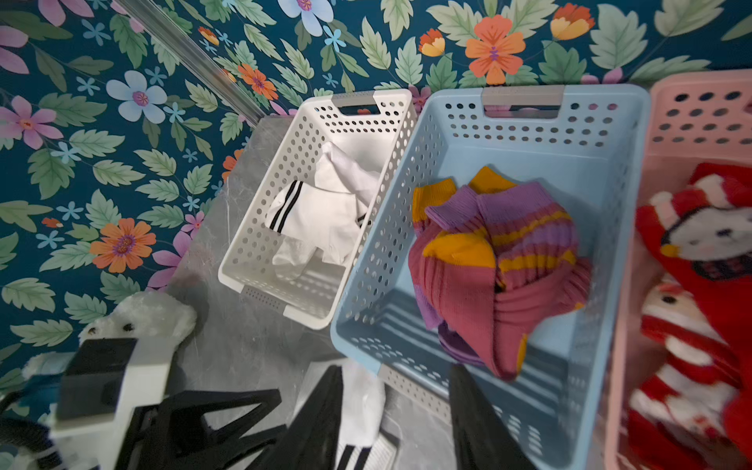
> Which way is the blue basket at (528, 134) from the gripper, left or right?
Right.
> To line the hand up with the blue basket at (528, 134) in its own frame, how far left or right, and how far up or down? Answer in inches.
To line the gripper up with the blue basket at (528, 134) in its own frame, it should move 6.4 inches to the right and 1.6 inches up.
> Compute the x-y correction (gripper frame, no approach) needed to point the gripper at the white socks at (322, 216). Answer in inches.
It's 3.7 inches to the left and 2.5 inches down in the gripper's frame.
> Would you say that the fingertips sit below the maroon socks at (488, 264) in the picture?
Yes.
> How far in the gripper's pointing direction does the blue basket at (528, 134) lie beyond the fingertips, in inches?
Roughly 10.4 inches ahead of the tips.
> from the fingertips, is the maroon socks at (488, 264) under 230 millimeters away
yes
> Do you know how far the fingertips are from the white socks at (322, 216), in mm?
About 298 millimeters.
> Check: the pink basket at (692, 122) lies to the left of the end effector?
no
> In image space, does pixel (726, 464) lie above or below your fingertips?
In the photo, pixel (726, 464) is below the fingertips.
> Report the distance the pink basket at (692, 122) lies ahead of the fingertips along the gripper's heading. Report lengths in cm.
19.2 centimeters in the pointing direction.
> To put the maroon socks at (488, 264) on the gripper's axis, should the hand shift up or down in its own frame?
Move the gripper down.
